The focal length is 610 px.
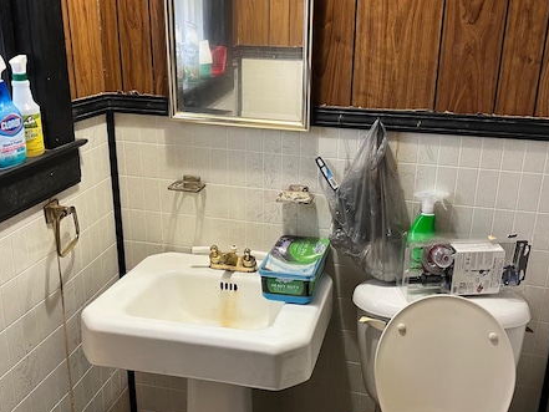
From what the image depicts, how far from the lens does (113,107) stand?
174cm

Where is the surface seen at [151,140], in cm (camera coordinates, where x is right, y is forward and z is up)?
(-36, 176, 19)

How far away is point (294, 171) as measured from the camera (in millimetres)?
1681

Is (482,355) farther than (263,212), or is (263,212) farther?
(263,212)

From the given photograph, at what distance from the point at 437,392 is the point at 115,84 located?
119cm

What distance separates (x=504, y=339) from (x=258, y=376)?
22.9 inches

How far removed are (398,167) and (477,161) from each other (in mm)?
202

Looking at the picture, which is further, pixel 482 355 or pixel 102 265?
pixel 102 265

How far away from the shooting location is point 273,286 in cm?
156

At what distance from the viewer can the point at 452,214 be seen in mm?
1616

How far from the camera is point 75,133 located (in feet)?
5.22

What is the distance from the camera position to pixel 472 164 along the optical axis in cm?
156

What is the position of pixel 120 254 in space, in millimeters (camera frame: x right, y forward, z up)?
(-481, 1910, -151)

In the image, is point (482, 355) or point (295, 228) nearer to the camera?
point (482, 355)

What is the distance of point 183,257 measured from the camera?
71.1 inches

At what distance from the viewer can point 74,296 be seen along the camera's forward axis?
5.54ft

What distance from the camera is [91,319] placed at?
1429 millimetres

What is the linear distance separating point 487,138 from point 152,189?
96 cm

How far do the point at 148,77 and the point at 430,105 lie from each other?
2.52ft

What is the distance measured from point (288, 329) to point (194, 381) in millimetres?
343

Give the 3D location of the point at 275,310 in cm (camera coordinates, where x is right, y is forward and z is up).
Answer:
(0, 164, -28)
